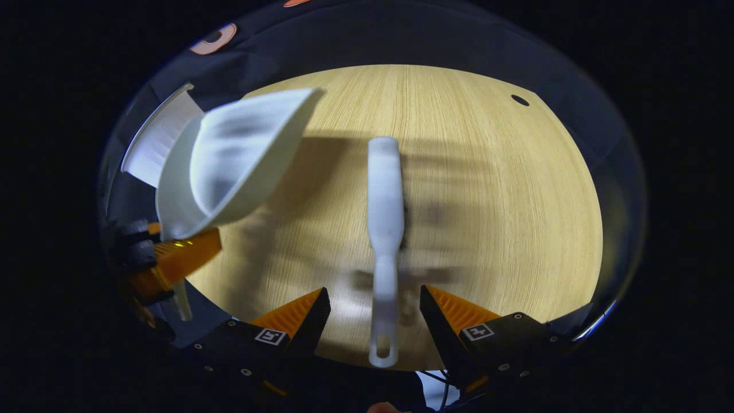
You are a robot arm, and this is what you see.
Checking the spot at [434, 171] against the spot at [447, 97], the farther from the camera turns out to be the spot at [447, 97].
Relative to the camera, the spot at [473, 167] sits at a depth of 0.196 m.
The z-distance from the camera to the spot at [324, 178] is 0.223 m.
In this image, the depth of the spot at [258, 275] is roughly 0.193 m.
